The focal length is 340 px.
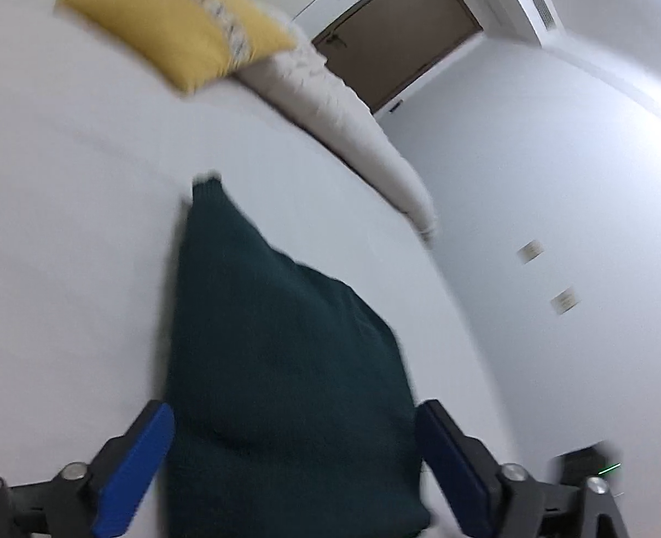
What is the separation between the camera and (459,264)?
1775 millimetres

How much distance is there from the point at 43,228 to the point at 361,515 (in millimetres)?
275

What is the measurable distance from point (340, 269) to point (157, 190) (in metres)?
0.266

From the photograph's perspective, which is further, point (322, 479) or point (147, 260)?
point (147, 260)

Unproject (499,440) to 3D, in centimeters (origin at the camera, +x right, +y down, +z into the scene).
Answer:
(37.0, 34.5, 57.6)

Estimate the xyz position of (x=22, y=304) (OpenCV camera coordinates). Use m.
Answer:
(-0.158, 0.013, 0.118)

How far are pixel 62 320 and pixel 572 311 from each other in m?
1.676

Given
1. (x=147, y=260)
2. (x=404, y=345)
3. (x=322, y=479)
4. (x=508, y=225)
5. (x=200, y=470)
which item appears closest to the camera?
(x=200, y=470)

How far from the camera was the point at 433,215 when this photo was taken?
1166 mm

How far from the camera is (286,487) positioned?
14.6cm

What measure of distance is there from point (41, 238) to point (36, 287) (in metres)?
0.037

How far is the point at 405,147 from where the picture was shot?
2.480 meters

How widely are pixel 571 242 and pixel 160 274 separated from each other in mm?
1750

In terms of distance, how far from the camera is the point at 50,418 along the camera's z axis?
100 mm

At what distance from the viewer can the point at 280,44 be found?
652mm

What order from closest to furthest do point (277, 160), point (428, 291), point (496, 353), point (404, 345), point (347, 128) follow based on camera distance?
point (404, 345) → point (277, 160) → point (428, 291) → point (347, 128) → point (496, 353)

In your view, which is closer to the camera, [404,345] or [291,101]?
[404,345]

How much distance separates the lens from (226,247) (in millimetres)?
229

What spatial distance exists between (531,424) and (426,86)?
8.986 feet

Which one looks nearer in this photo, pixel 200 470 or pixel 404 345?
pixel 200 470

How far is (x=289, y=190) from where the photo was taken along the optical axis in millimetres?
499

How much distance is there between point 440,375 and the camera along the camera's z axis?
1.663 ft

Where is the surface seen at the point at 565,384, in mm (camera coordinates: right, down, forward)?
(1038, 451, 1128)
